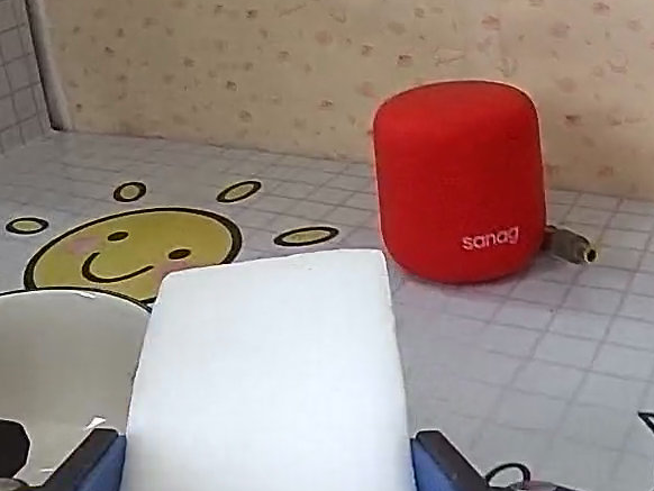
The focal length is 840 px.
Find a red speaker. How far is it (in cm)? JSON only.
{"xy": [460, 162], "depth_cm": 35.2}
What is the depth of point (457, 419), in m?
0.297
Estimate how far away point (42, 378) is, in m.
0.290
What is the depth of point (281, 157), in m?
0.567
